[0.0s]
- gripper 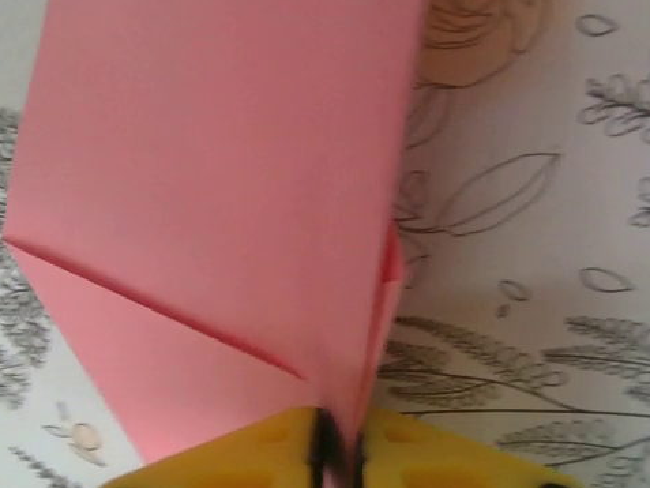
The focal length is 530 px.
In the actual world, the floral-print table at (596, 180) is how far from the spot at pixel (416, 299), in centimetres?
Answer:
3.4cm
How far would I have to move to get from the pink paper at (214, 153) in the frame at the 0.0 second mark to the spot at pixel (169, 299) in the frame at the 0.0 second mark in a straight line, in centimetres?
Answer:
3.3cm
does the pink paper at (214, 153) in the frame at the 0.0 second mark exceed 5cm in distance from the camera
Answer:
Yes
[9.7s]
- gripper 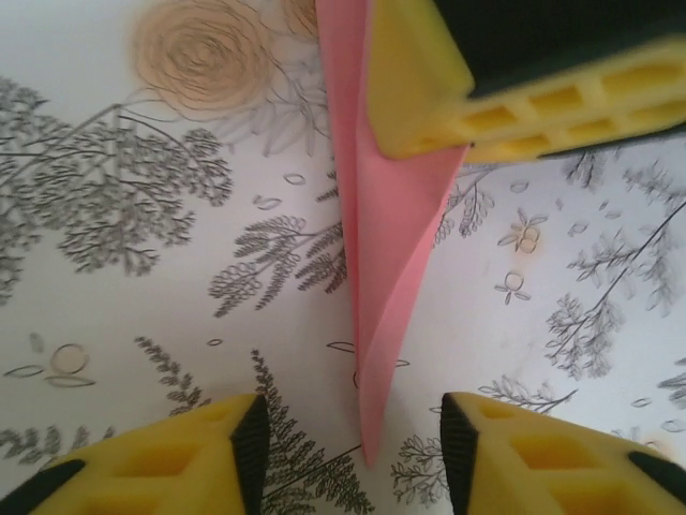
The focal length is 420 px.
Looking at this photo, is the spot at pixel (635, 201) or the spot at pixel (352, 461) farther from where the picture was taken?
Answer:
The spot at pixel (635, 201)
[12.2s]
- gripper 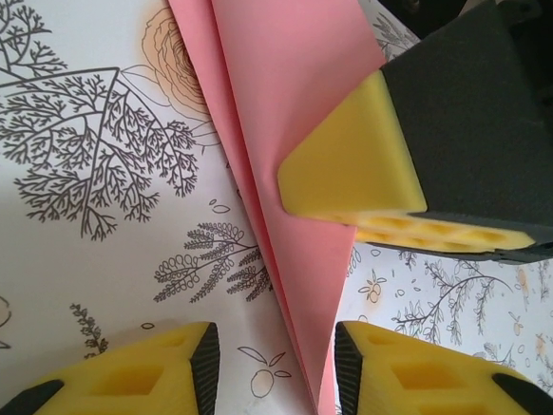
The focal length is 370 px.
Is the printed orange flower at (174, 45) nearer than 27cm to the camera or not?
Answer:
Yes
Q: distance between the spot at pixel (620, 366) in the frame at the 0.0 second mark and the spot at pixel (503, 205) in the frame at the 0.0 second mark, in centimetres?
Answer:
3.1cm
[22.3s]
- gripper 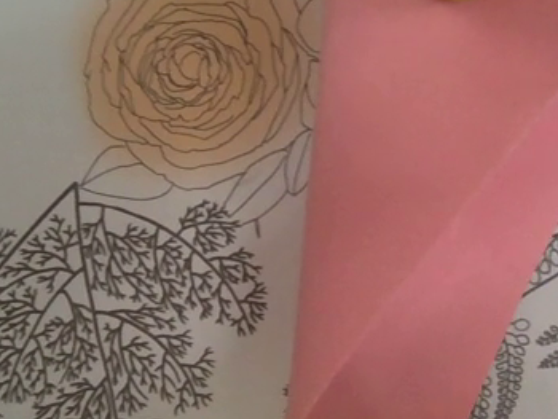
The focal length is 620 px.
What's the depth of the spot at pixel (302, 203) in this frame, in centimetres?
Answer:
10.3cm
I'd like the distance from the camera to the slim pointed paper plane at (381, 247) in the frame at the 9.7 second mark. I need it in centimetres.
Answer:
9.8cm
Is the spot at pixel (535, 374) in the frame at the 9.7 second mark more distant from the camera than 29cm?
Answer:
No
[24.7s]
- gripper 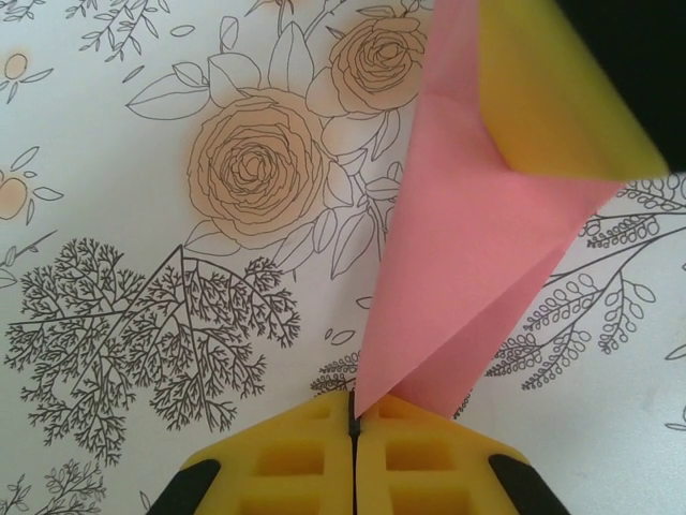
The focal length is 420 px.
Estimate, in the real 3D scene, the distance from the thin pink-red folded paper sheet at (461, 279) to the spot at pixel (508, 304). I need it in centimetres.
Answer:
1.3cm
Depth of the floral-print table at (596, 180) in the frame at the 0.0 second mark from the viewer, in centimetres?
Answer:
7.7cm
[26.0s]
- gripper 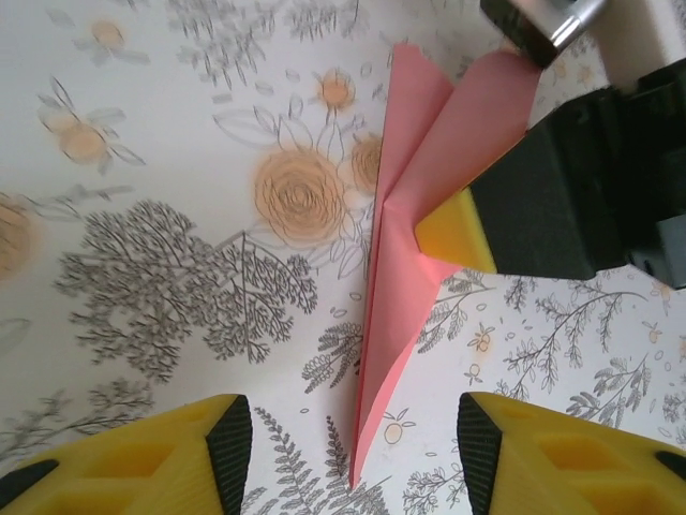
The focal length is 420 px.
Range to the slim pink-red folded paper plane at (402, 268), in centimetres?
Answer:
17.8cm
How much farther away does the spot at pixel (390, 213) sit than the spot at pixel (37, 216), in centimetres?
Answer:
5.7cm
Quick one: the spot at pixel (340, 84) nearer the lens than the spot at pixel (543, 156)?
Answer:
No
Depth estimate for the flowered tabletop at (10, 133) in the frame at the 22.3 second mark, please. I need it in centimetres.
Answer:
11.5cm
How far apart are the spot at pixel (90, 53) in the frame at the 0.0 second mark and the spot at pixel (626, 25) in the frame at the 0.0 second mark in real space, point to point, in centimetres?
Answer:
9.4cm
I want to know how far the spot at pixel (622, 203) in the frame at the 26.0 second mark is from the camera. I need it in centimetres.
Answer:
14.6cm
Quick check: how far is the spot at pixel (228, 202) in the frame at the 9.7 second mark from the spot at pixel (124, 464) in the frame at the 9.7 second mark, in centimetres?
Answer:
6.8cm
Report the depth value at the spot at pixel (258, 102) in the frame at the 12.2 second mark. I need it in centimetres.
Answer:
11.0cm
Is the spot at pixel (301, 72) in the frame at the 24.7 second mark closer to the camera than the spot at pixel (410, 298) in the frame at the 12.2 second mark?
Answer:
Yes
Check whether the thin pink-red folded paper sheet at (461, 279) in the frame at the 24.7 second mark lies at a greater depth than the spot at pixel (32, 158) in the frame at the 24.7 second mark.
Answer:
No
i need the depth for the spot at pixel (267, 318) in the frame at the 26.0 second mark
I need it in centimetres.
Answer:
15.6cm
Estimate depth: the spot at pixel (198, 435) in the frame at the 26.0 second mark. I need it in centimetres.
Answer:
7.0cm
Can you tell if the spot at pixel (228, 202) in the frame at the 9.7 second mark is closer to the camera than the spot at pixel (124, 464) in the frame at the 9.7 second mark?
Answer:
No
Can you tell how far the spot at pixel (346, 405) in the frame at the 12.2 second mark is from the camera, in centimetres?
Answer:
8.3cm
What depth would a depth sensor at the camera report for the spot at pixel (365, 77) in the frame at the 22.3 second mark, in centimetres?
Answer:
7.3cm
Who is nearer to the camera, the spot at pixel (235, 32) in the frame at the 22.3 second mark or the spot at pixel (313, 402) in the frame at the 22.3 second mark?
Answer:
The spot at pixel (313, 402) in the frame at the 22.3 second mark
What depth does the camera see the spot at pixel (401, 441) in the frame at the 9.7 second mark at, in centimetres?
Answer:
10.9cm
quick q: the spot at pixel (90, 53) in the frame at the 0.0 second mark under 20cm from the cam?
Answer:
Yes
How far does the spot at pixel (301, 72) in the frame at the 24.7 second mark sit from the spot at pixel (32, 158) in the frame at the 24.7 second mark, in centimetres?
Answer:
8.5cm
